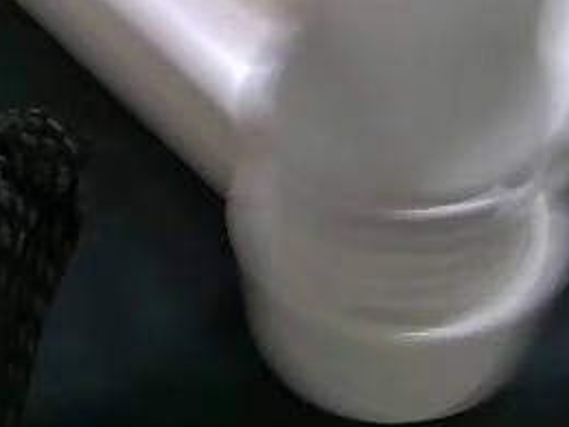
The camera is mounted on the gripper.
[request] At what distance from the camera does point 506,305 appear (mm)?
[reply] Point 506,305 sits 132 millimeters from the camera.
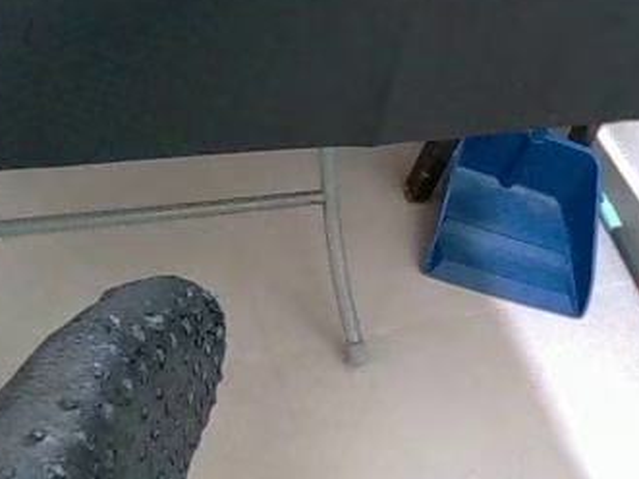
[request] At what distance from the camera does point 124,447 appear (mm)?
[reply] Point 124,447 sits 72 millimeters from the camera.
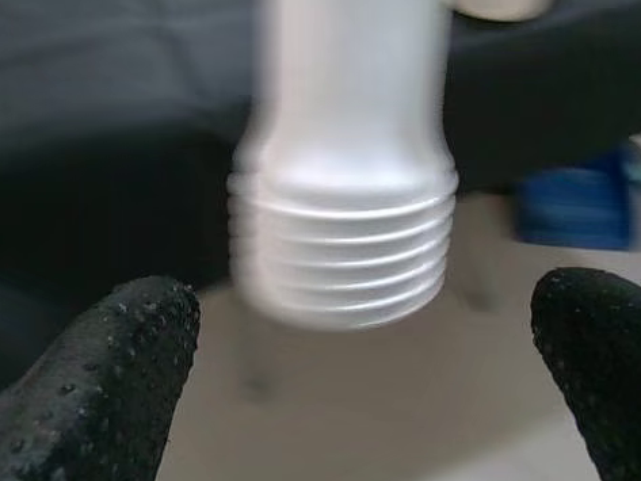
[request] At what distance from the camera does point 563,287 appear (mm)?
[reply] Point 563,287 sits 92 millimeters from the camera.
